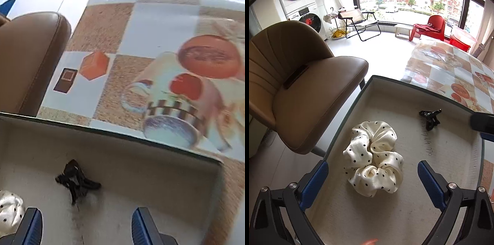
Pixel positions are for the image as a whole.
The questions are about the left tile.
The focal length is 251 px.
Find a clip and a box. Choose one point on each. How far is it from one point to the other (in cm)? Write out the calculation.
Clip: pixel (75, 185), depth ≈ 18.9 cm
Box: pixel (184, 206), depth ≈ 15.4 cm
Offset across the image ≈ 7.3 cm
Depth offset = 18.9 − 15.4 = 3.5 cm
Straight-line distance = √(offset across the image² + depth offset²) = √(7.3² + 3.5²) = 8.1 cm
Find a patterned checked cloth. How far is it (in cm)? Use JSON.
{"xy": [215, 37], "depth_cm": 16.8}
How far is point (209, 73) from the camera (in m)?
0.167
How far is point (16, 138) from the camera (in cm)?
24.7
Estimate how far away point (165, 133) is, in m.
0.177
